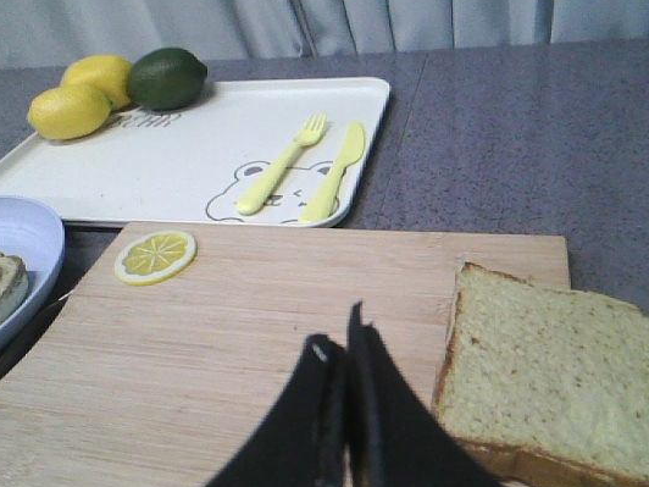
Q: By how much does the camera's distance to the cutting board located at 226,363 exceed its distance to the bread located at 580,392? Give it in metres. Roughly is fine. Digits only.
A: 0.07
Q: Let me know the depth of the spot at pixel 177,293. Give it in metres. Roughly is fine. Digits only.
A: 0.41
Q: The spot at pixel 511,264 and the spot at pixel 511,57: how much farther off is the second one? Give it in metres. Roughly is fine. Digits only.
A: 0.28
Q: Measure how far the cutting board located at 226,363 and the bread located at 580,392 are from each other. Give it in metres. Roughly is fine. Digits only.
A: 0.19
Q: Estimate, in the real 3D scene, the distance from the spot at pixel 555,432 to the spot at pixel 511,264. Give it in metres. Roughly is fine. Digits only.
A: 0.14
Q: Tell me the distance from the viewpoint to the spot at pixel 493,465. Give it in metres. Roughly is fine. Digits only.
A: 0.27
